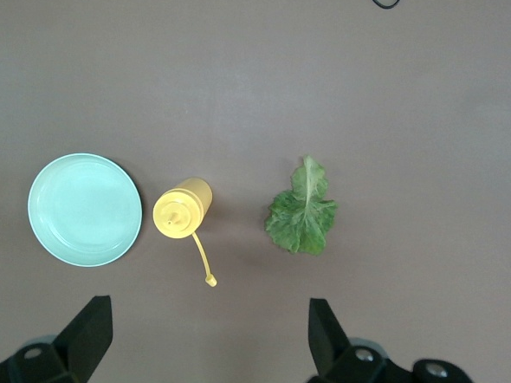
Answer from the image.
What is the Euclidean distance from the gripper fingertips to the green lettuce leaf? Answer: 430mm
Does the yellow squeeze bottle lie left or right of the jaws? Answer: left
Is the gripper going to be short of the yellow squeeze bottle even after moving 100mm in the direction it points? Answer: yep
